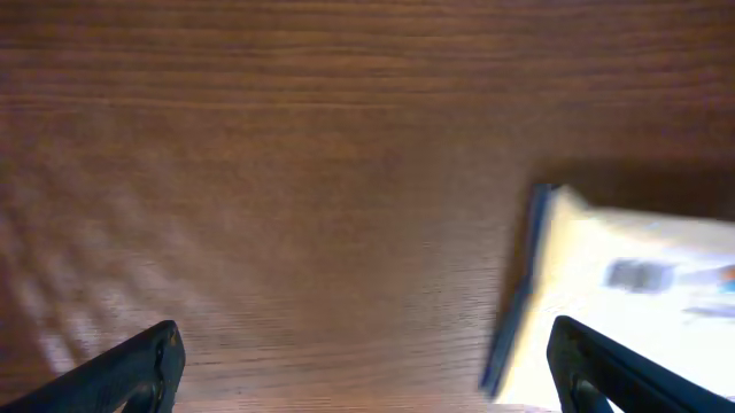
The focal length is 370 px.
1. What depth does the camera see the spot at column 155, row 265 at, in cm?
20.2
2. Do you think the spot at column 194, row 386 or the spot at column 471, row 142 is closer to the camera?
spot at column 471, row 142
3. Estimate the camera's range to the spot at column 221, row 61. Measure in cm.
17.0
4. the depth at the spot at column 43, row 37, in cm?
16.5
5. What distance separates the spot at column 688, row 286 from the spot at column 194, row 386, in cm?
30.6
